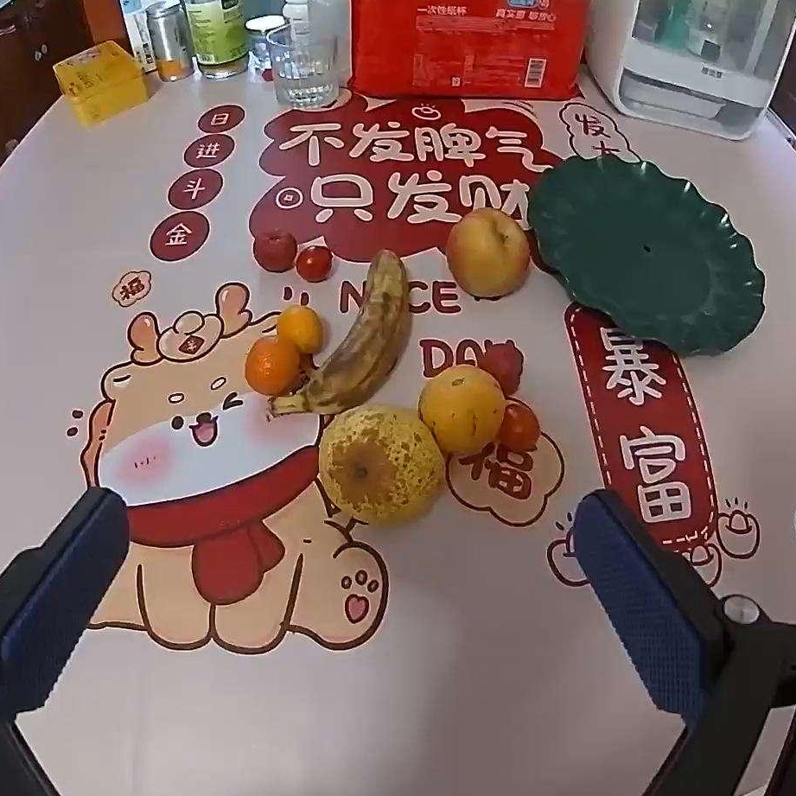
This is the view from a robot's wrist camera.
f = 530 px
[request] The spotted pear at pixel (381,467) is the destination. Which way should the empty dark green scalloped plate at pixel (652,259) be pushed: left or right?
A. left
B. right
[reply] A
[request] To get to the spotted pear at pixel (381,467), must the white appliance at pixel (686,17) move right or left in the picture?
A. right
B. left
[reply] B
[request] Given the apple at pixel (489,251), is the white appliance at pixel (686,17) down or up from it in the picture?
A. down
B. up
[reply] B
[request] The spotted pear at pixel (381,467) narrower than 9 centimeters?
A. Yes
B. No
[reply] A
